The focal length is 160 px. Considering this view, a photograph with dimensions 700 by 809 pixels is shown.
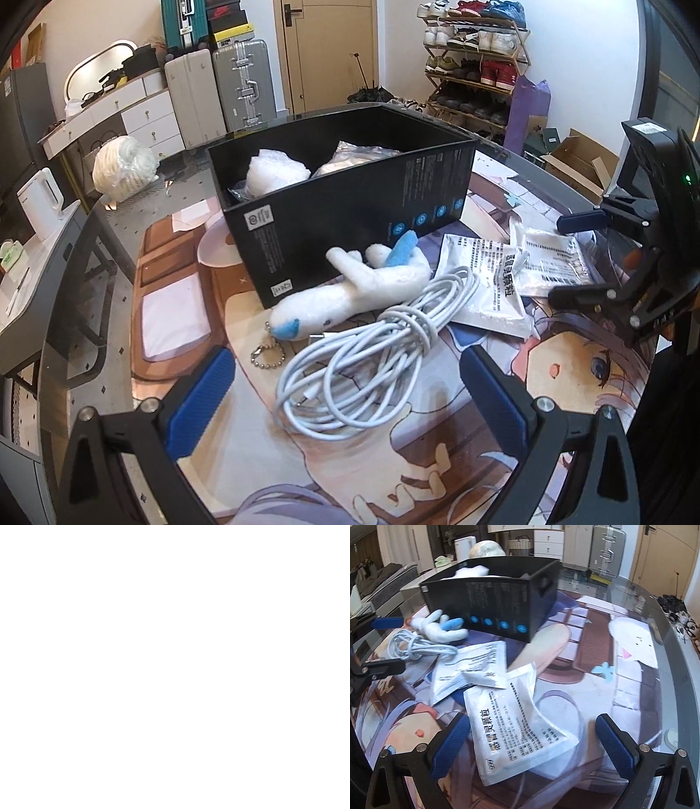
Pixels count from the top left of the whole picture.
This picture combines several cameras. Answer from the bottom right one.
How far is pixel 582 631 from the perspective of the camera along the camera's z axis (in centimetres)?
18.9

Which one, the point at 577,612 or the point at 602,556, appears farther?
the point at 602,556

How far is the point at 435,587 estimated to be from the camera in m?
0.160

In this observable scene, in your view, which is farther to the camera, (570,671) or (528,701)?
(570,671)

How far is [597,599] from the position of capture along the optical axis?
9.97 inches

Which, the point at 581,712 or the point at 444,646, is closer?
the point at 581,712

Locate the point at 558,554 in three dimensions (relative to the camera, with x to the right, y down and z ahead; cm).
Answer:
(36.0, -129.7, 140.6)

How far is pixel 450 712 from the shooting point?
0.125m

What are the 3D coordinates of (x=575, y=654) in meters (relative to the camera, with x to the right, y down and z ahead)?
(0.055, -0.014, 0.162)

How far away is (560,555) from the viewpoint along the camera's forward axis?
1.413 metres

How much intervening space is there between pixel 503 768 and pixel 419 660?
0.167m

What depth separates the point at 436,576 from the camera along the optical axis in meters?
0.186

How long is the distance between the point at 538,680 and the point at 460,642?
11.1cm

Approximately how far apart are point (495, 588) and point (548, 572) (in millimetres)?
65

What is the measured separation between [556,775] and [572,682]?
83 mm

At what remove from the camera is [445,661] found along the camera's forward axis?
15.4 cm

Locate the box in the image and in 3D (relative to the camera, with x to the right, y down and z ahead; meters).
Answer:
[494,598], at (-0.031, -0.069, 0.145)

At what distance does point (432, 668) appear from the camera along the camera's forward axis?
0.159 meters
